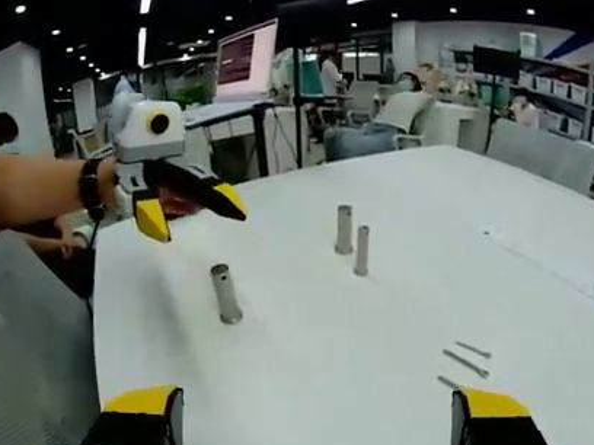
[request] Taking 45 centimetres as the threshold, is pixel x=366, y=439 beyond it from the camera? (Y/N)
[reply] N
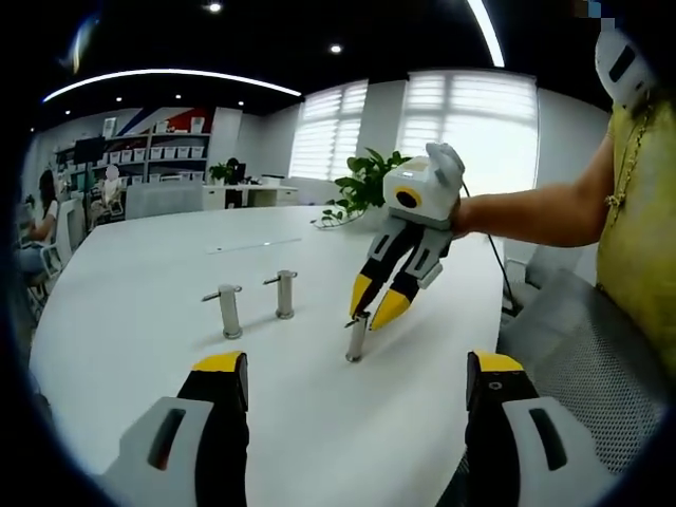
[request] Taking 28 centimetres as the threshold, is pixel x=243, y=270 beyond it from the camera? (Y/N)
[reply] Y
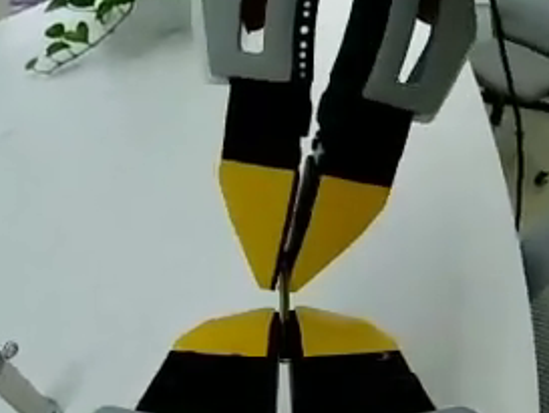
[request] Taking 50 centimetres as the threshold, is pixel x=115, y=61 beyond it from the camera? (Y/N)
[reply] Y
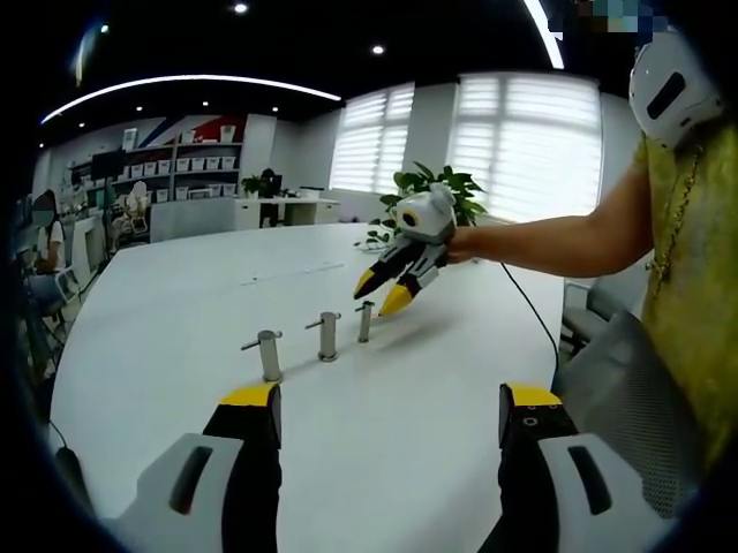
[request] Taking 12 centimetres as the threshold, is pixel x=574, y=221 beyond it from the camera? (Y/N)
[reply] Y
